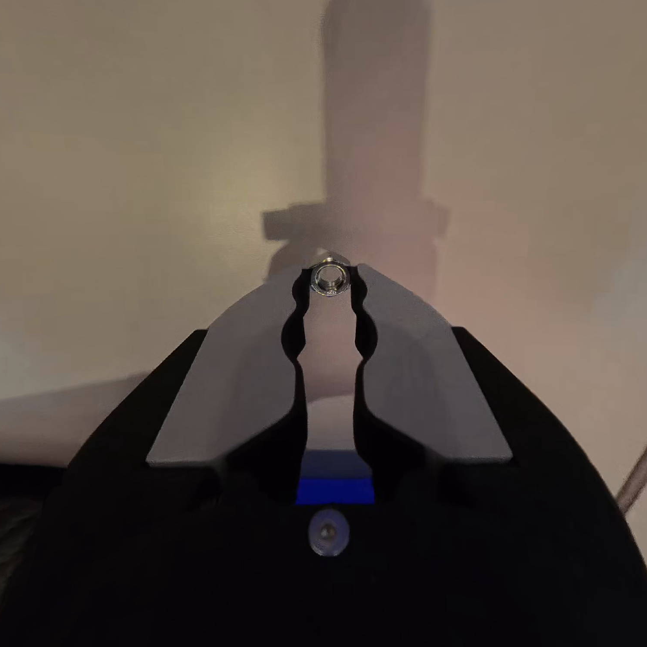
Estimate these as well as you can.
<question>What is the depth value of the surface at (209,16)? Report lengths in centimeters.</question>
<answer>about 14 centimetres</answer>
<question>Need the closer of the surface at (193,195) and the surface at (113,393) to the camera.</question>
<answer>the surface at (193,195)</answer>
<question>Compared with the surface at (617,18), is the surface at (623,354) farther from the camera? True or false?</question>
<answer>true</answer>
<question>Order the surface at (444,263) and the surface at (179,368) by distance to the camera: which is closest?</question>
<answer>the surface at (179,368)</answer>
<question>Measure the straight-line distance from the surface at (179,368) to the surface at (113,393). Report lengths in centimeters.</question>
<answer>about 18 centimetres</answer>
<question>I'd like to know the distance between the surface at (193,195) and the surface at (209,16). Report lengths in centimeters.</question>
<answer>about 8 centimetres</answer>
